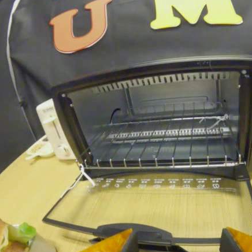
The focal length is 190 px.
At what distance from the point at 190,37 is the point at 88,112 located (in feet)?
1.765

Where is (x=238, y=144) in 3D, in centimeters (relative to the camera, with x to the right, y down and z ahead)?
(15.5, 2.4, 22.8)

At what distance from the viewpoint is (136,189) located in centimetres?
31.3

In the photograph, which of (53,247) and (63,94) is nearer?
(53,247)

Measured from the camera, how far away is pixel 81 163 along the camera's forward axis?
0.330m

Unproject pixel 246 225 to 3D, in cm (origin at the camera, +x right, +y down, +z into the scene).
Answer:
(15.2, 14.6, 17.6)

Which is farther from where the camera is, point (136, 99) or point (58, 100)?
point (136, 99)

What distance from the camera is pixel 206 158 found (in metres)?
0.261

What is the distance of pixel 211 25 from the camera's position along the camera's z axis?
1.921 feet

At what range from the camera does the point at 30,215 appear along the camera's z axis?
0.974ft

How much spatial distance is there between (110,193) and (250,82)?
0.296 metres

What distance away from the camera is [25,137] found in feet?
3.100

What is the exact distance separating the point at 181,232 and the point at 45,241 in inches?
7.45

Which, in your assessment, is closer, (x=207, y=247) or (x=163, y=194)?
(x=207, y=247)

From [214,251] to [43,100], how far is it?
97.9 centimetres

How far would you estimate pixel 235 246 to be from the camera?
0.265 feet

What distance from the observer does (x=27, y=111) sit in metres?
0.950
